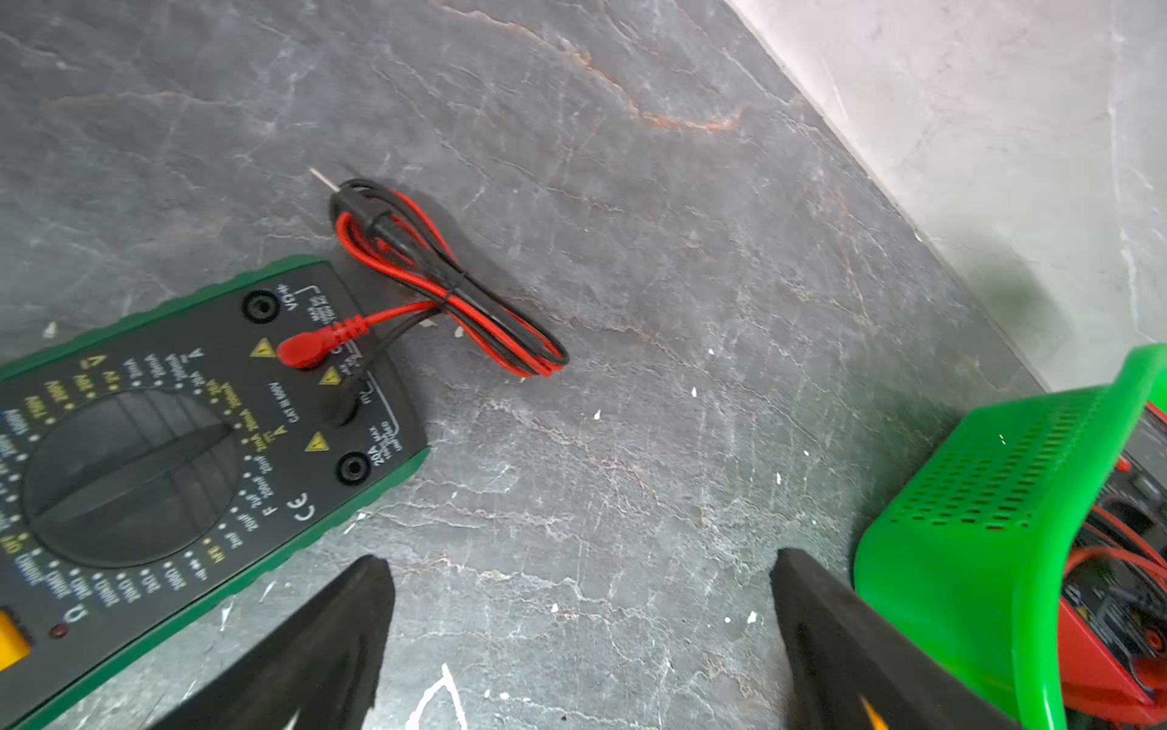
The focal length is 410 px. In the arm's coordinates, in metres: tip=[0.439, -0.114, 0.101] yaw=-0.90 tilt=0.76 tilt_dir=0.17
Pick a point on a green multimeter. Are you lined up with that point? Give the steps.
Green multimeter: at (126, 474)
Spot straight below the gripper: (498, 513)
Offset right in the picture ≈ -0.107 m
Offset up in the picture ≈ 0.023 m
Picture right, in the arm's axes = (cos(yaw), sin(yaw)) = (cos(-0.90), sin(-0.90)) = (0.622, -0.783)
Picture up, in the arm's axes = (-sin(yaw), cos(yaw)) = (0.783, 0.622)
Move = offset right * picture right + offset up * picture up = -0.107 * (0.622, -0.783) + 0.023 * (0.783, 0.622) = (-0.049, 0.098) m
New position = tip + move = (0.439, -0.114) + (-0.049, 0.098) = (0.390, -0.016) m
Length of the move = sqrt((-0.049)^2 + 0.098^2) = 0.110 m
Lined up (within 0.02 m)? 0.110 >= 0.02, so no
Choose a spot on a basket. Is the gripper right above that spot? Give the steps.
Basket: at (986, 506)
Spot straight below the gripper: (498, 513)
Offset right in the picture ≈ 0.226 m
Offset up in the picture ≈ -0.003 m
Picture right, in the arm's axes = (cos(yaw), sin(yaw)) = (cos(-0.90), sin(-0.90)) = (0.622, -0.783)
Picture up, in the arm's axes = (-sin(yaw), cos(yaw)) = (0.783, 0.622)
Move = offset right * picture right + offset up * picture up = 0.226 * (0.622, -0.783) + (-0.003) * (0.783, 0.622) = (0.138, -0.179) m
New position = tip + move = (0.439, -0.114) + (0.138, -0.179) = (0.577, -0.293) m
Length of the move = sqrt(0.138^2 + (-0.179)^2) = 0.226 m
Lined up (within 0.02 m)? 0.226 >= 0.02, so no
